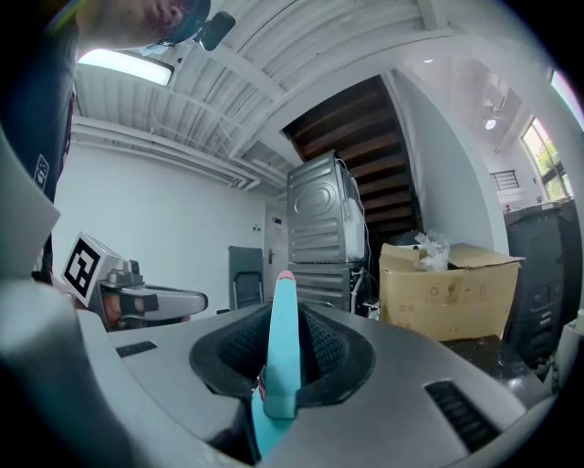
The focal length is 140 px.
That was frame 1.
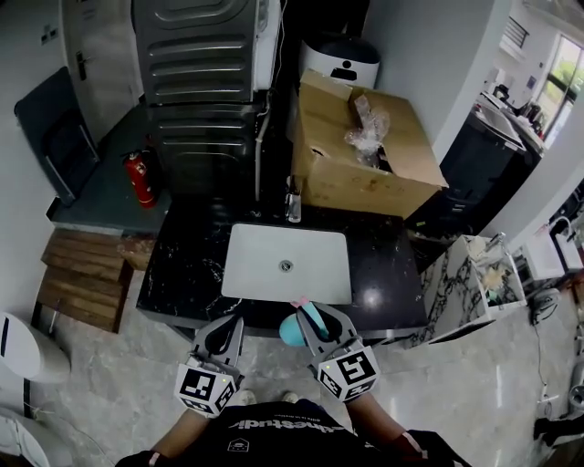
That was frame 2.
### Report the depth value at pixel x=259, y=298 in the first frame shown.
The camera sees pixel x=259, y=298 in the first frame shown at a depth of 7.0 ft.

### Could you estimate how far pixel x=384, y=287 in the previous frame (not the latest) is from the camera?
Looking through the camera, pixel x=384, y=287 in the previous frame (not the latest) is about 1.5 ft away.

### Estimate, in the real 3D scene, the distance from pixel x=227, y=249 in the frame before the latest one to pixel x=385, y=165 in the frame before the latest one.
The real-world distance between pixel x=227, y=249 in the frame before the latest one and pixel x=385, y=165 in the frame before the latest one is approximately 8.4 ft.

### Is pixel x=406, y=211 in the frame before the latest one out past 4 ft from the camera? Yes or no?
yes

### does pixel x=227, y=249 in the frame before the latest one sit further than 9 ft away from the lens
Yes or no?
no

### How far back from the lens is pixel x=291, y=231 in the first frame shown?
Pixel x=291, y=231 in the first frame shown lies at roughly 3.6 ft from the camera.

